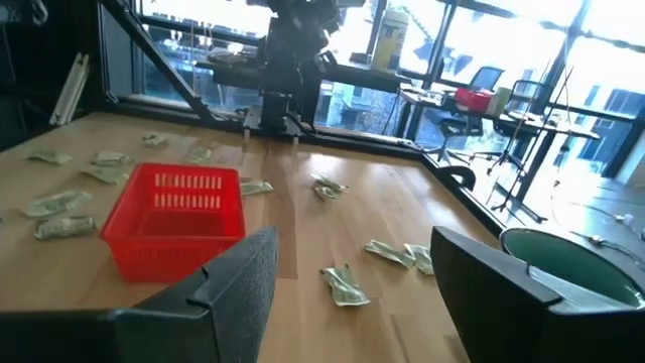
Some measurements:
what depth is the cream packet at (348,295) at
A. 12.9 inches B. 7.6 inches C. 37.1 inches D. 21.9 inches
A
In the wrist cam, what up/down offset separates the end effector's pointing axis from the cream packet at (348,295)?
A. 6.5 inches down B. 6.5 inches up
A
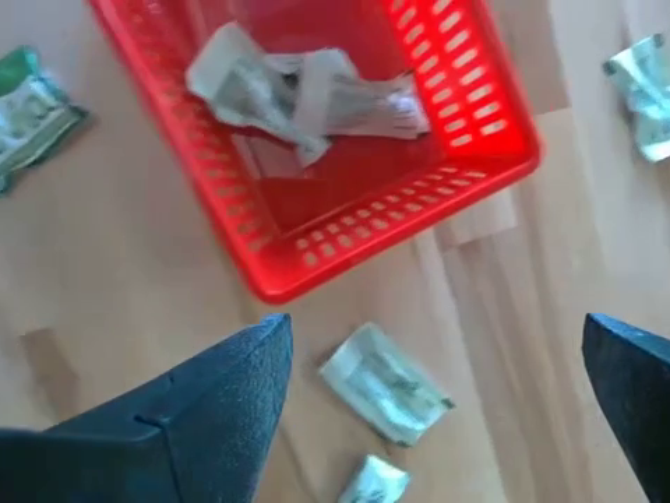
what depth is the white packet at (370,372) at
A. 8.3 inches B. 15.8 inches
A
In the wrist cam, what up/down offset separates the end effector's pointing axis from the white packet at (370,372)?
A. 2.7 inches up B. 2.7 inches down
B
